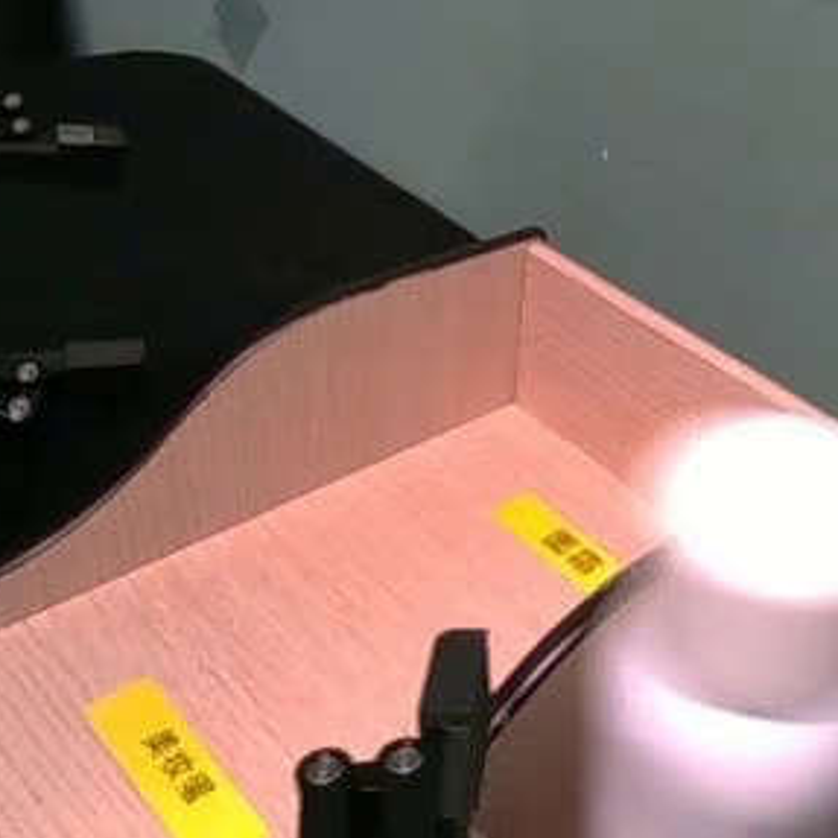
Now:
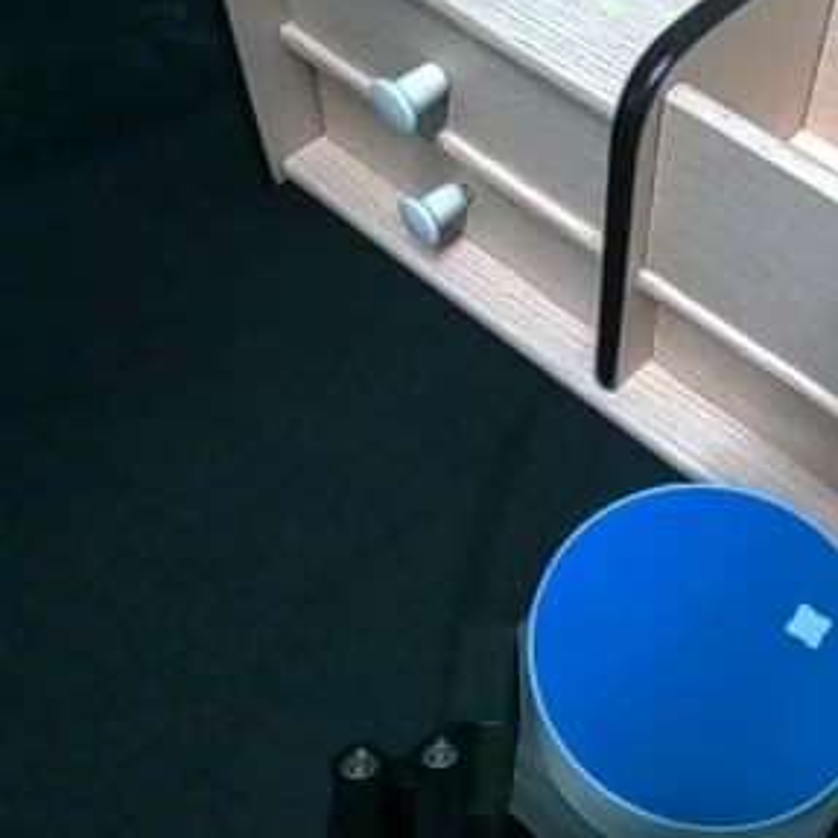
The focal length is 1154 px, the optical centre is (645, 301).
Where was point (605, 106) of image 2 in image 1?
out of view
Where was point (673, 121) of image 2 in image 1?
out of view
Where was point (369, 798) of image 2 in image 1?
on the gripper
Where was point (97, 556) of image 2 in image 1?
out of view
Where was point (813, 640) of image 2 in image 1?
out of view
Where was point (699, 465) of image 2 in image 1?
out of view
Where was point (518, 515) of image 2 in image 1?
out of view
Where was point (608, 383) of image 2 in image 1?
out of view
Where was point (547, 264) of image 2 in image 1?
out of view
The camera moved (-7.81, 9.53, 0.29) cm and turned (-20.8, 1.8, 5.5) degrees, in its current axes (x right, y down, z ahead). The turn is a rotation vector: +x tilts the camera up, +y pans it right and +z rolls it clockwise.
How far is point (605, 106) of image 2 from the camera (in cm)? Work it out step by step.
Match in image 1: out of view, so can't triangulate
Depth by eye ≈ 20.5 cm
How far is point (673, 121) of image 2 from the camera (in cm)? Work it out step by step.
Match in image 1: out of view, so can't triangulate
Depth by eye ≈ 19.8 cm
